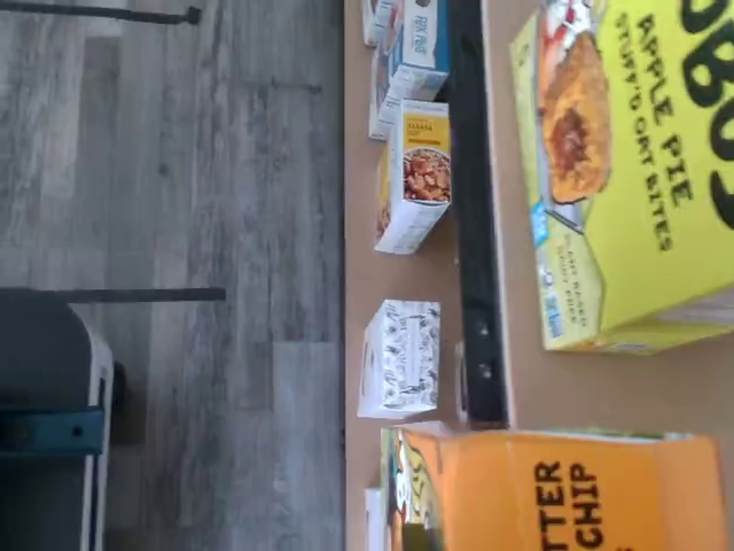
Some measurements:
[INFO] distance to point (x=14, y=173) minus distance to point (x=479, y=153): 669 mm
